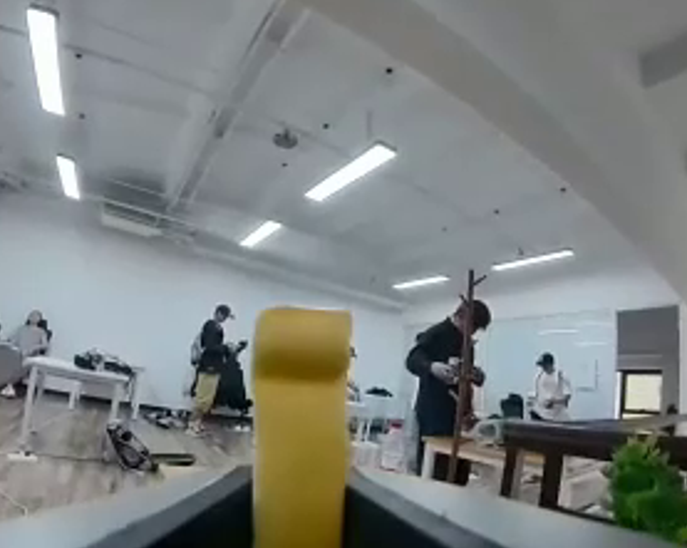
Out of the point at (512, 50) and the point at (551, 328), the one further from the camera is the point at (551, 328).
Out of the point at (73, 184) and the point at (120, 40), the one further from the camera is the point at (73, 184).
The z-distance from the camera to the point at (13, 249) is 4.76 m.
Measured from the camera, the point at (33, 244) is 4.94 m away.
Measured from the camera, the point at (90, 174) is 4.87 m away.
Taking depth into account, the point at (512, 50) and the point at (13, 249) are 6.95 m apart.
